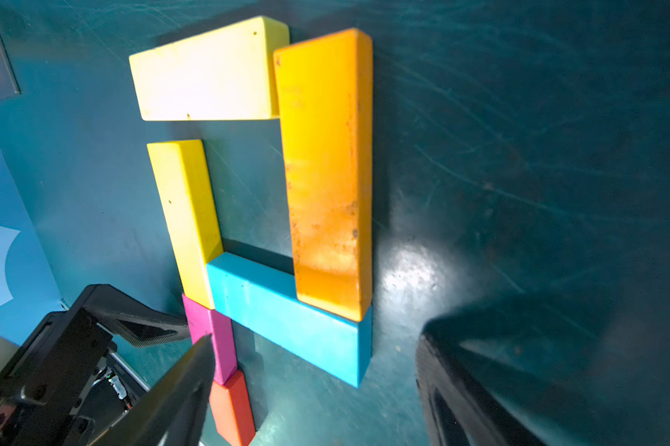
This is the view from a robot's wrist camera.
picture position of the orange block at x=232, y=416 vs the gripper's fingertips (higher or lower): lower
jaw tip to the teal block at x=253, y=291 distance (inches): 1.6
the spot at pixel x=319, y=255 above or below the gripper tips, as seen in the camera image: above
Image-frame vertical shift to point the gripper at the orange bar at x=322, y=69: up
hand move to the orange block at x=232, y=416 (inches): left by 2.1 / down by 4.4 / forward by 1.5
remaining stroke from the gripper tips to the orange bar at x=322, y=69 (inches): 0.9
